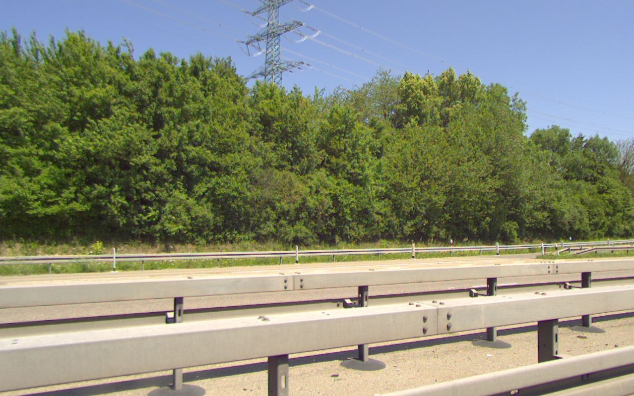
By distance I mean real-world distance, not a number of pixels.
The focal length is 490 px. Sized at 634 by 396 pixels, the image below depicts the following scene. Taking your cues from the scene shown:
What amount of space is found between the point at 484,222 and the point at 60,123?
1499 inches

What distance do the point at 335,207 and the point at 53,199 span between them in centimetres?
1835

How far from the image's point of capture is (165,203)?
29215mm

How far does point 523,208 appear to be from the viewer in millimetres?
50791

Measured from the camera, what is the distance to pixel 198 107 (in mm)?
31910

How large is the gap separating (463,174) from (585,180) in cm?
2973

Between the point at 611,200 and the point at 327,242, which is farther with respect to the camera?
the point at 611,200

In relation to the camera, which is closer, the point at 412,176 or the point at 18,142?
the point at 18,142

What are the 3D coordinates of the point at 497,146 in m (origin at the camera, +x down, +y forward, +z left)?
(-4.87, 48.52, -17.95)

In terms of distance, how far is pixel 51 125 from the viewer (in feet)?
85.2

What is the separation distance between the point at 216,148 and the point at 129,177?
24.6 feet

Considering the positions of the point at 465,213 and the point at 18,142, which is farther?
the point at 465,213

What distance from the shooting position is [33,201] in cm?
2471

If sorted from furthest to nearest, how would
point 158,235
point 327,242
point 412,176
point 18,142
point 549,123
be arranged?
point 549,123 → point 412,176 → point 327,242 → point 158,235 → point 18,142

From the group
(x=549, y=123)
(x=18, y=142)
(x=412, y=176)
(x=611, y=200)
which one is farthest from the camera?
(x=549, y=123)

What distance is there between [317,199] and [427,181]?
1318cm

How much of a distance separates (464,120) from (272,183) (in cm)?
2454

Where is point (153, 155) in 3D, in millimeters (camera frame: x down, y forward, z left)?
(-2351, 28605, 9451)

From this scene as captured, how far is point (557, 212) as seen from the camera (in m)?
54.6

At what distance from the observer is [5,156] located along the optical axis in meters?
25.4

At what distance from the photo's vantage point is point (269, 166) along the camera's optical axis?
35.8 metres

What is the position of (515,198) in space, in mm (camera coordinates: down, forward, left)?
(48, 50085, -20543)

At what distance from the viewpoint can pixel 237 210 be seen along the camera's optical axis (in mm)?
32131
